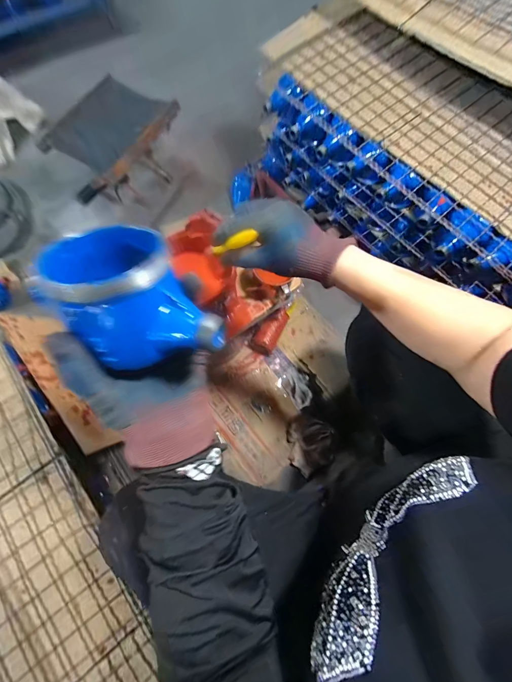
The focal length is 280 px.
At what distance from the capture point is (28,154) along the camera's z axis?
1082 millimetres

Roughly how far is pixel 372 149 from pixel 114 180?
0.675m

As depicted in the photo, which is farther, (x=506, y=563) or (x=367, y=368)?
(x=367, y=368)

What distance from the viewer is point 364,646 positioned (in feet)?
0.590

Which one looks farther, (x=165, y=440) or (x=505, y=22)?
(x=505, y=22)

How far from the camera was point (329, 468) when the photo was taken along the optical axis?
0.734 m

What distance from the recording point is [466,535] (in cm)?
19.1

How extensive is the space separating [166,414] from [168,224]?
0.976m

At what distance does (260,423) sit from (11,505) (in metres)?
0.516

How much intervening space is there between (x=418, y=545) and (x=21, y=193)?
4.649 feet

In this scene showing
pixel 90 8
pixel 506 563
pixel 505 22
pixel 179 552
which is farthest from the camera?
pixel 90 8

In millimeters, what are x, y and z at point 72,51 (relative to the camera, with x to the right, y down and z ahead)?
(-855, -1346, 1315)

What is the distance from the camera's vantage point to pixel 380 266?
0.336 meters

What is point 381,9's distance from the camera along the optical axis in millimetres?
602

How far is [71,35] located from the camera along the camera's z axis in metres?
1.270

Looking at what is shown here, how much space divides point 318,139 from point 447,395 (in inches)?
26.18

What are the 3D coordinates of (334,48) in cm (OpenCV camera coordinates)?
(18.3, -68.5, 66.2)

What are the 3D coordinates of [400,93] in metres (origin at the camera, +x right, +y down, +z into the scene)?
(0.322, -0.553, 0.631)

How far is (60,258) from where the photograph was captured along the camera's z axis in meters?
0.183

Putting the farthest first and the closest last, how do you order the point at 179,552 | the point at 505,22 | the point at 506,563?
the point at 505,22 > the point at 179,552 > the point at 506,563

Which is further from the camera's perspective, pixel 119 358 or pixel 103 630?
pixel 103 630

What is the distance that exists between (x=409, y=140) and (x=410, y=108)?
102mm

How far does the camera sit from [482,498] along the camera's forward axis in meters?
0.199
